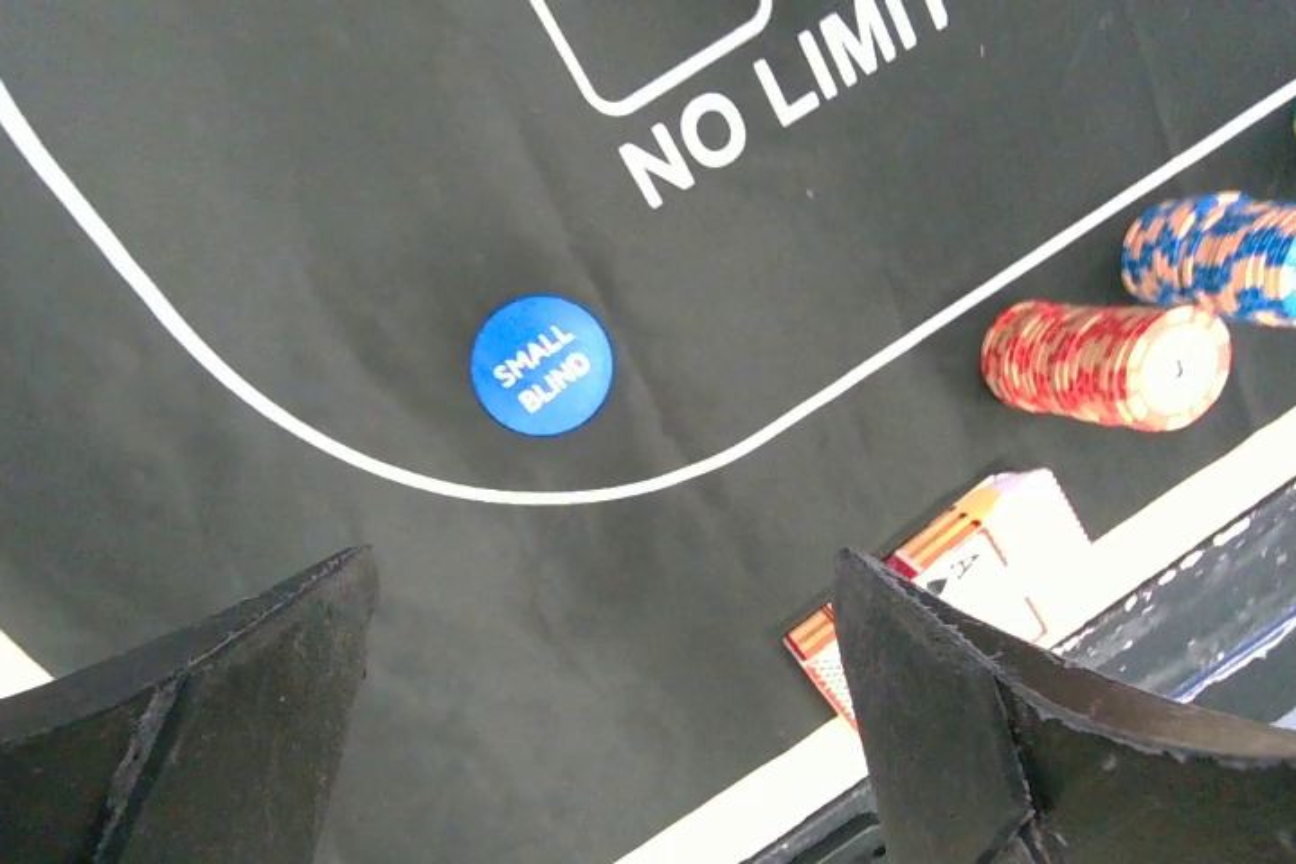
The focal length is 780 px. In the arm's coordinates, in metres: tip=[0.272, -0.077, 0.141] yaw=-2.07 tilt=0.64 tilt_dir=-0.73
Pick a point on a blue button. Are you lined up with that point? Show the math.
Blue button: at (540, 359)
Where the gripper would land if it went straight down: (558, 425)
Error right in the picture ≈ -0.006 m
Error up in the picture ≈ 0.024 m
Picture right, in the arm's axes = (cos(yaw), sin(yaw)) = (cos(-2.07), sin(-2.07)) = (-0.479, -0.878)
Picture up, in the arm's axes = (-sin(yaw), cos(yaw)) = (0.878, -0.479)
Move = error right × picture right + error up × picture up = -0.006 × (-0.479, -0.878) + 0.024 × (0.878, -0.479) = (0.024, -0.006) m
Goal = tip + move = (0.272, -0.077) + (0.024, -0.006) = (0.296, -0.083) m
Length of the move = √(0.024² + (-0.006)²) = 0.025 m
Lined up (within 0.02 m)? 0.025 ≥ 0.02, so no
